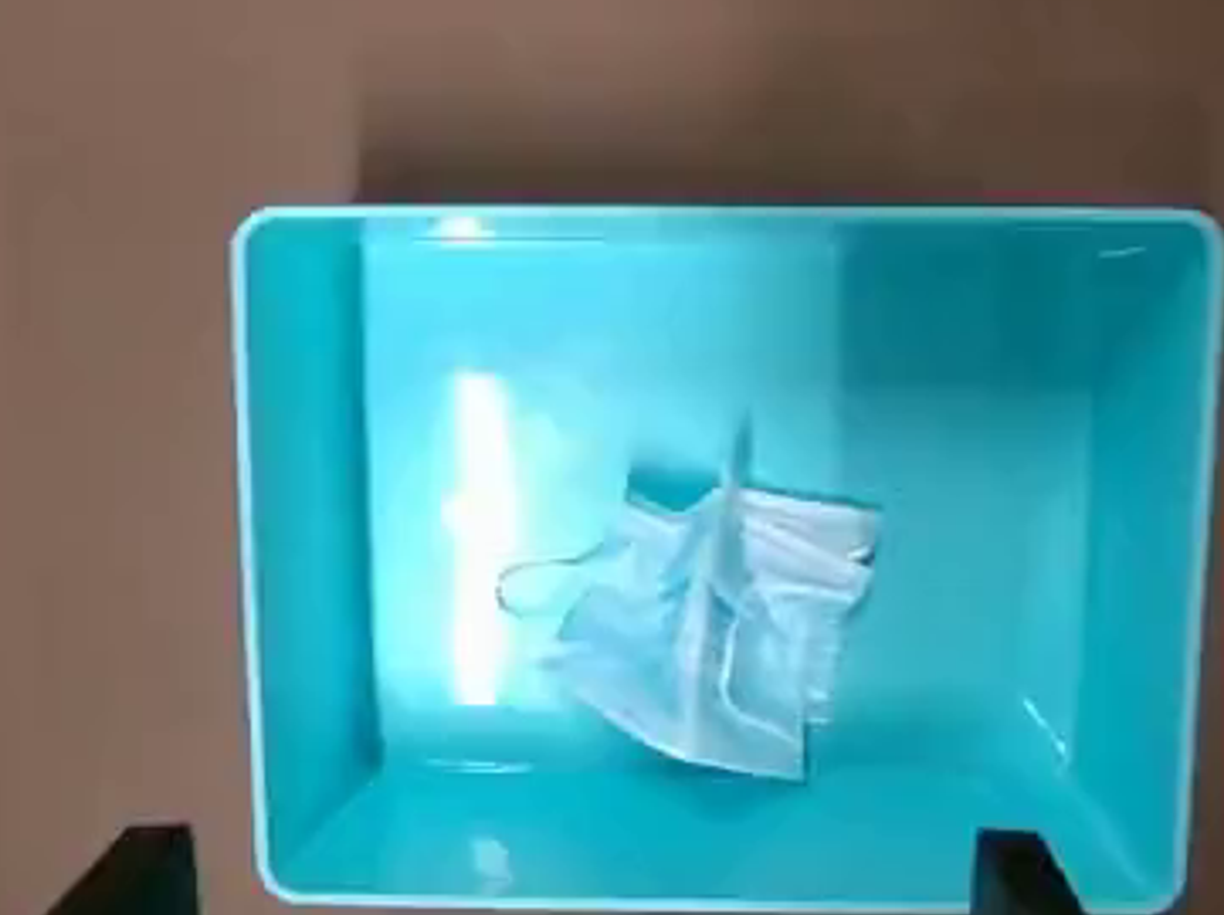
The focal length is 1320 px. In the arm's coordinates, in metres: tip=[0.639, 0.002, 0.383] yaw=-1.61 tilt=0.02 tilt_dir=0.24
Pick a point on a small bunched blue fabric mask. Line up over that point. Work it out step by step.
Small bunched blue fabric mask: at (710, 628)
Going straight down, the gripper lands at: (664, 448)
Offset right in the picture ≈ 0.018 m
Offset up in the picture ≈ -0.060 m
Picture right, in the arm's axes = (cos(yaw), sin(yaw)) = (cos(-1.61), sin(-1.61)) = (-0.039, -0.999)
Picture up, in the arm's axes = (-sin(yaw), cos(yaw)) = (0.999, -0.039)
Move = offset right × picture right + offset up × picture up = 0.018 × (-0.039, -0.999) + (-0.060) × (0.999, -0.039) = (-0.061, -0.016) m
Target = tip + move = (0.639, 0.002) + (-0.061, -0.016) = (0.578, -0.014) m
Distance to move = √((-0.061)² + (-0.016)²) = 0.063 m
Lined up to begin with (within 0.02 m)? 0.063 ≥ 0.02, so no
